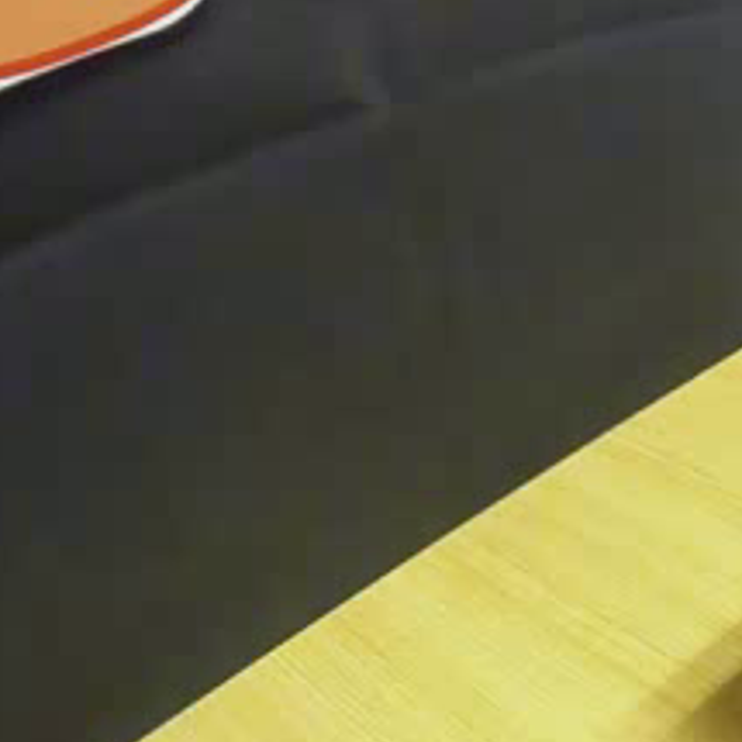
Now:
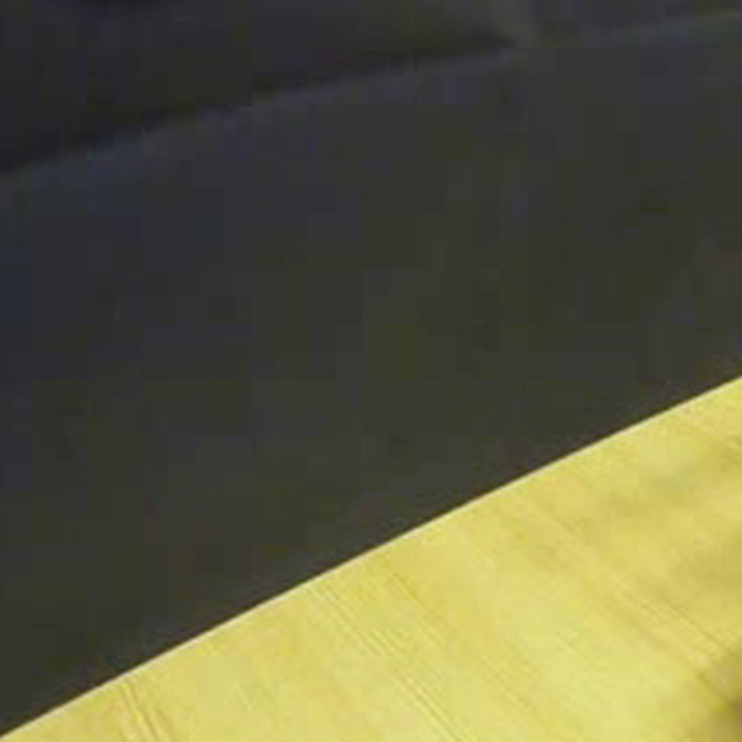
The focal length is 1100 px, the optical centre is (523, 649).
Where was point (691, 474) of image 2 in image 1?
[629, 495]
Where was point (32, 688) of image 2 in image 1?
out of view
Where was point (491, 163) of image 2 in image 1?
[369, 225]
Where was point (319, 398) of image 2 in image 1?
[245, 472]
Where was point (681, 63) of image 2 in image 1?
[540, 99]
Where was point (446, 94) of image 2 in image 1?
[311, 166]
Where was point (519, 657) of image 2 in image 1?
[482, 696]
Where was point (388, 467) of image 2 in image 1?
[327, 529]
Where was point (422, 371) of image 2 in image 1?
[342, 432]
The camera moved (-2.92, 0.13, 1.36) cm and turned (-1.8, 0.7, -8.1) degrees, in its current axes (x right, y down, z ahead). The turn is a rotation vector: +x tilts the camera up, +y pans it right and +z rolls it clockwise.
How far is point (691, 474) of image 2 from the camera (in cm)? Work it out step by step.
Match in image 1: (629, 495)
Lens distortion: too large to triangulate
Depth by eye ≈ 66.9 cm
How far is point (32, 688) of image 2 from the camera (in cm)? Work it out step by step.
Match in image 1: out of view, so can't triangulate
Depth by eye ≈ 53.3 cm
